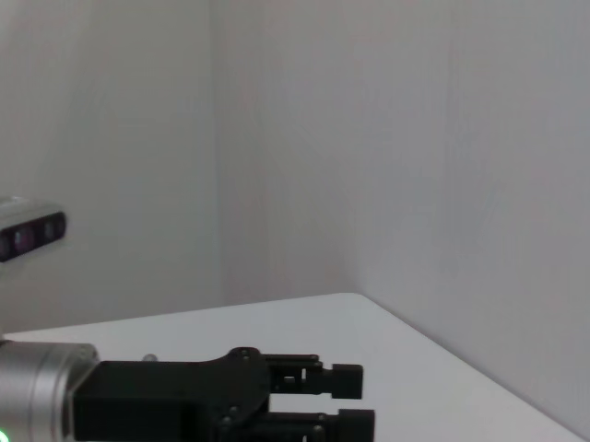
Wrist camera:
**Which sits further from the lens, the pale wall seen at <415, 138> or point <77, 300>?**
Point <77, 300>, by depth.

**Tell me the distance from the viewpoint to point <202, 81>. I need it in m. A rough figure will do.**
Looks like 1.43 metres.

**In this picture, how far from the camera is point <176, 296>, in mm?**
Around 1492 millimetres.

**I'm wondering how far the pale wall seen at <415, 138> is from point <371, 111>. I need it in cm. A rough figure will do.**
The distance is about 10 centimetres.

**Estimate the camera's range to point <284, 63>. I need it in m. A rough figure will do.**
About 0.97 metres from the camera.

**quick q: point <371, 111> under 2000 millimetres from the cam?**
Yes.

